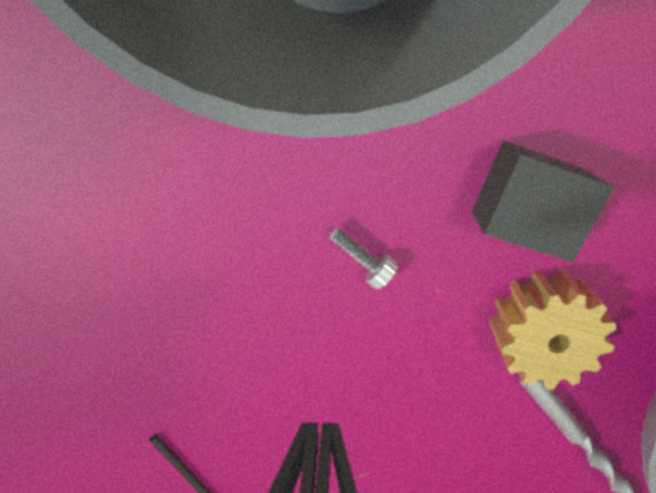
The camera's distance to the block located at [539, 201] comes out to 6 in.
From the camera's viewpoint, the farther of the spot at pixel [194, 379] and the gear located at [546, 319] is the spot at pixel [194, 379].
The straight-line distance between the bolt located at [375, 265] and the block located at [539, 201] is 2 in.
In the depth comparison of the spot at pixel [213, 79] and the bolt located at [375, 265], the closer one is the spot at pixel [213, 79].
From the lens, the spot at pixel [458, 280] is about 7 in away.
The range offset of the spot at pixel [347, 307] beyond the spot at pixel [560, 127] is 1 in.
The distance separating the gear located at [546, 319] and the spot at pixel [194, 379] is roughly 5 in.
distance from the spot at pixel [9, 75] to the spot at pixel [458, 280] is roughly 6 in
